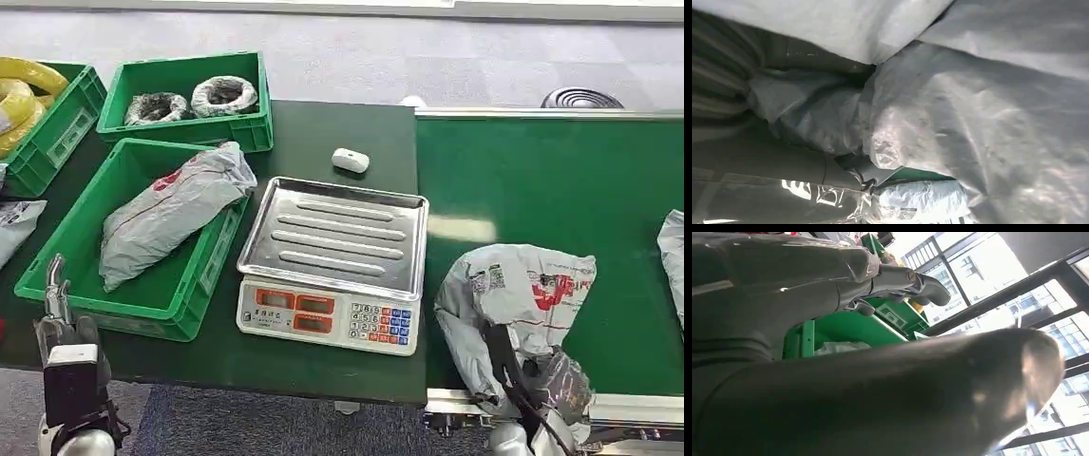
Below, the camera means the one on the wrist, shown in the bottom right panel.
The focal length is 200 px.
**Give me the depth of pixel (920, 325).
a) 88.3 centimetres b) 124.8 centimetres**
a)

